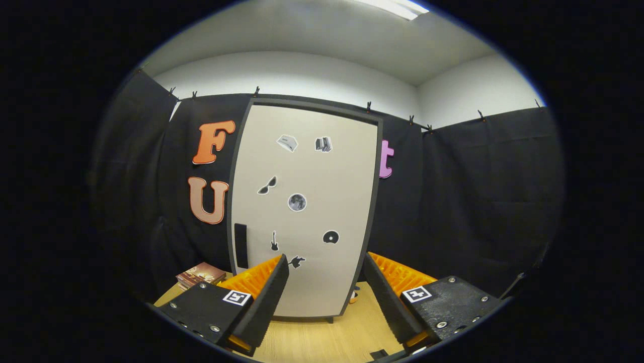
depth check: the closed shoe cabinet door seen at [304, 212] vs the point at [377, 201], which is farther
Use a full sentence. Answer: Ranking the closed shoe cabinet door seen at [304, 212] and the point at [377, 201] by depth, the farther comes out as the point at [377, 201].
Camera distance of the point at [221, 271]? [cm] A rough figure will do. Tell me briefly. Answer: The point at [221, 271] sits 59 centimeters from the camera.
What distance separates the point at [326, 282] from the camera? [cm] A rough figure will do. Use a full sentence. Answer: The point at [326, 282] lies at roughly 36 centimeters from the camera.
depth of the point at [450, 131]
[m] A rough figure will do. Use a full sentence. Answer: In camera coordinates, the point at [450, 131] has a depth of 0.78 meters.
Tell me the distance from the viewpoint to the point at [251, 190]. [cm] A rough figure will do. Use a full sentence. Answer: From the lens, the point at [251, 190] is about 33 centimeters away.
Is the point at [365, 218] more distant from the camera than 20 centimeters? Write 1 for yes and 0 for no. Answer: 1
